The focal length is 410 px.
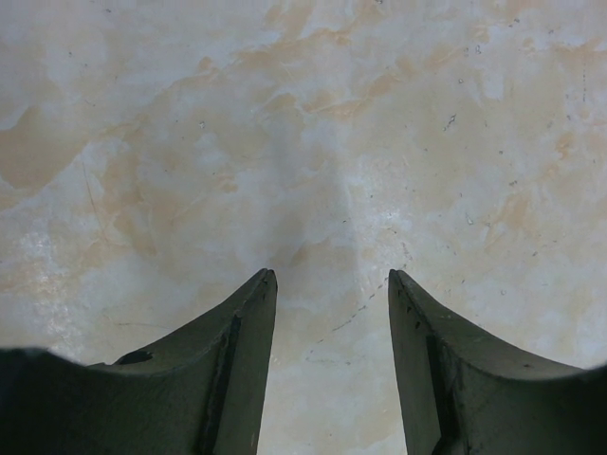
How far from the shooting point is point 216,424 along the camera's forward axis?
2.94 inches

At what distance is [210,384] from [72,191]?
0.451 ft

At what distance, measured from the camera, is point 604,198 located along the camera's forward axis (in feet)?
0.74

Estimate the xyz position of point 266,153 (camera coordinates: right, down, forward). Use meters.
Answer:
(-0.016, -0.034, 0.188)

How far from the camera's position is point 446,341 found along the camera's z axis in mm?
81

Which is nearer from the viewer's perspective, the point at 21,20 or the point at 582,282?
the point at 21,20

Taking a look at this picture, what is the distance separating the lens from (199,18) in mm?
178

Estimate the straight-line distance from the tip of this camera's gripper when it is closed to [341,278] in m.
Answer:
0.05

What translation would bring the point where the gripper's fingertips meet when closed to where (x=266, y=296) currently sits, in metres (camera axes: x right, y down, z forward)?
(-0.021, 0.002, -0.023)

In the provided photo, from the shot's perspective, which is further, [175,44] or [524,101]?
[524,101]

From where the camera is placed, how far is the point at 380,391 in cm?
21.0

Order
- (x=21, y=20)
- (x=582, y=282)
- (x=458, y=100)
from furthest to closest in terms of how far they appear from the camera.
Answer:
(x=582, y=282), (x=458, y=100), (x=21, y=20)

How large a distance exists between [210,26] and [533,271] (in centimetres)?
20.8

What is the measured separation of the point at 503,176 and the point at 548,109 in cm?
4.6

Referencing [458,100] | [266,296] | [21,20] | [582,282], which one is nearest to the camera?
[266,296]

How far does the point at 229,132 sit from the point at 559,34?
0.18 meters

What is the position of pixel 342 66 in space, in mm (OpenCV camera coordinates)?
(19, -76, 191)

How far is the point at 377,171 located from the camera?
0.653 ft

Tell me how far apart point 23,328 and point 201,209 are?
0.09 meters

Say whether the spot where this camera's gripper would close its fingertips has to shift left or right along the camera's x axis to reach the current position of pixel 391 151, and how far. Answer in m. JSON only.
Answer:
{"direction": "right", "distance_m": 0.033}

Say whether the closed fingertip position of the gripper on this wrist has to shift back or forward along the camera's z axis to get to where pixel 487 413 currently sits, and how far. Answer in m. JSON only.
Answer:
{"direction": "back", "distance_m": 0.098}

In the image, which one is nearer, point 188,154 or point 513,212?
point 188,154

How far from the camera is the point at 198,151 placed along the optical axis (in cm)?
18.3

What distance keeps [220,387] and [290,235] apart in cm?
12.0

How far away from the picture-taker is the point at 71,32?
0.17m

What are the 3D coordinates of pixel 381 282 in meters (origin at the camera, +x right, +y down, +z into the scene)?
(0.040, 0.027, 0.205)

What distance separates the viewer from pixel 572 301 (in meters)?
0.23
